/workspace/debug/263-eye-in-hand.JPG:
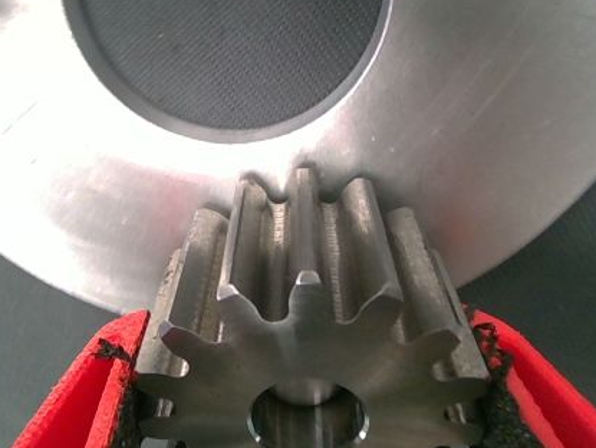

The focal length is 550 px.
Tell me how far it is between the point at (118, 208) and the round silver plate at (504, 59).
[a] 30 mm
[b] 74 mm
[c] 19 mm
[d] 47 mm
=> [b] 74 mm
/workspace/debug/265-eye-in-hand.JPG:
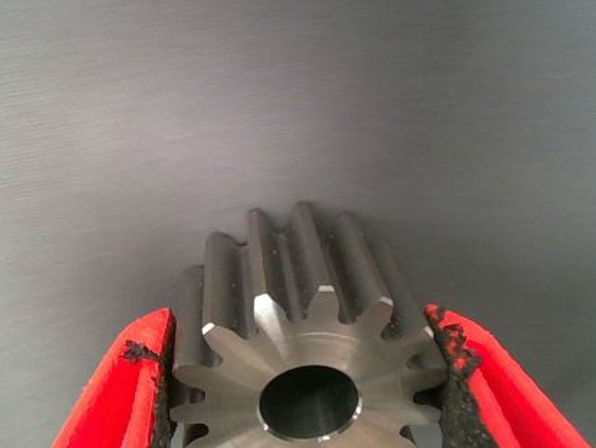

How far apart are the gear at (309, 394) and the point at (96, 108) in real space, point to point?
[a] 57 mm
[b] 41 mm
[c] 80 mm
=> [a] 57 mm
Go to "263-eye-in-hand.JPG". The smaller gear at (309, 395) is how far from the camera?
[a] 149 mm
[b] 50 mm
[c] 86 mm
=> [c] 86 mm
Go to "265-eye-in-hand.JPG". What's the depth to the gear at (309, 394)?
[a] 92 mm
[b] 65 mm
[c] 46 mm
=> [a] 92 mm
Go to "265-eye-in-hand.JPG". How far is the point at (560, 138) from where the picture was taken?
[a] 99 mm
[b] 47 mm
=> [a] 99 mm
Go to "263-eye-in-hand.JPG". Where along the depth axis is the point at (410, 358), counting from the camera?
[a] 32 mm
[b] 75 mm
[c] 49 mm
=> [b] 75 mm
